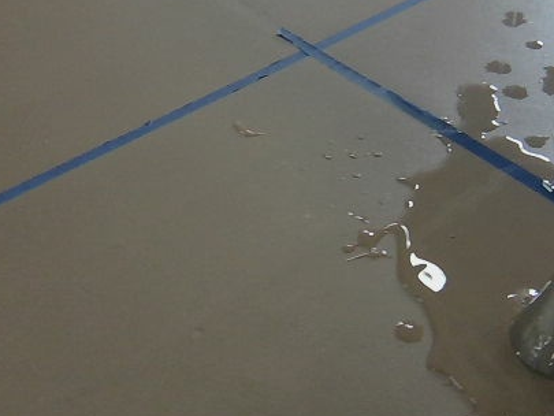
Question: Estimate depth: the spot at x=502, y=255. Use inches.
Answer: 12.5in.

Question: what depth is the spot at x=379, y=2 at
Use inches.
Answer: 20.2in.

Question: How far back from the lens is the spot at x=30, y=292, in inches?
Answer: 13.0in.

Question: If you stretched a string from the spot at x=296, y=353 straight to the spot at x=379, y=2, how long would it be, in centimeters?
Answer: 33.2cm.

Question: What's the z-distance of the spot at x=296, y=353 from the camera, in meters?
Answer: 0.288m.

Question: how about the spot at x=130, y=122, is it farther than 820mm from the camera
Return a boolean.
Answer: False

